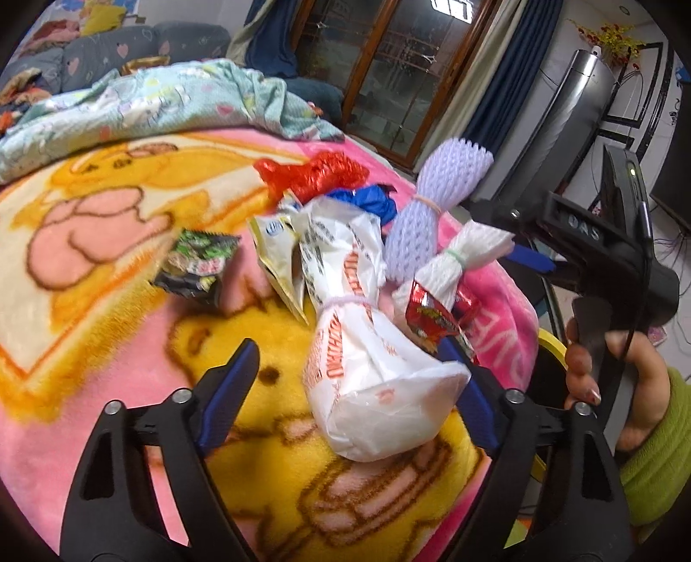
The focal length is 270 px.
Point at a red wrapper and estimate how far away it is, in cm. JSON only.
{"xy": [428, 319], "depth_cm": 15.7}
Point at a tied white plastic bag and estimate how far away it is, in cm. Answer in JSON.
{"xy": [380, 397], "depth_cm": 8.8}
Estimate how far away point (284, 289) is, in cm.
16.2
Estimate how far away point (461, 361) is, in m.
0.096
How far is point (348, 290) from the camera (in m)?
0.138
